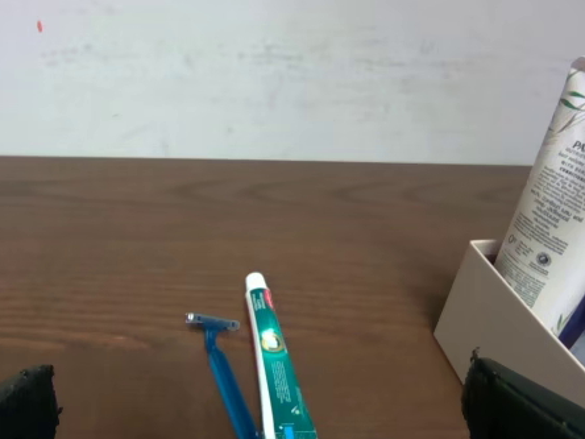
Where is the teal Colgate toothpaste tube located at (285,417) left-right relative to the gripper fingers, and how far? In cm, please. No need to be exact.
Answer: Right 2 cm.
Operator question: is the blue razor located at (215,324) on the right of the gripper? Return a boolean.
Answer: False
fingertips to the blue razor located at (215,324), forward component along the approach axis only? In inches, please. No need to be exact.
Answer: 8 in.
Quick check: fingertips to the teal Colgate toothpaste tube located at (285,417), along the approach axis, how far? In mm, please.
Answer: 116 mm.
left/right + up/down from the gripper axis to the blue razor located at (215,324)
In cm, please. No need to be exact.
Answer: Left 3 cm, down 14 cm.
